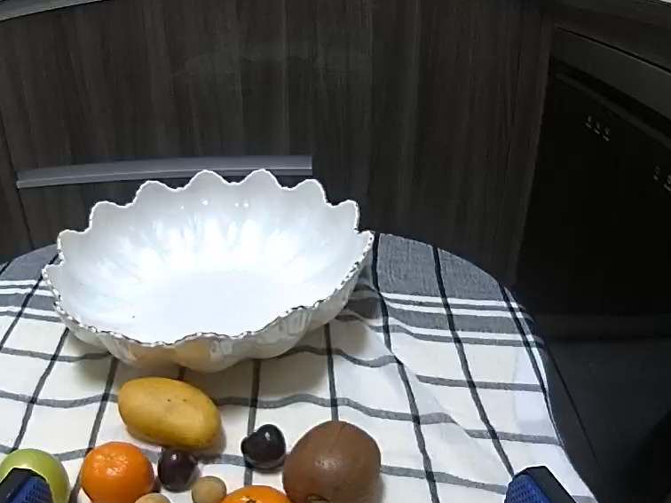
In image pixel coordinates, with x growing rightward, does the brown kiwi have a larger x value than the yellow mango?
yes
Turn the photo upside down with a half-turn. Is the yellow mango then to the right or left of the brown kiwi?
right
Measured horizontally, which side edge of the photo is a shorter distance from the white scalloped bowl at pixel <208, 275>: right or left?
left
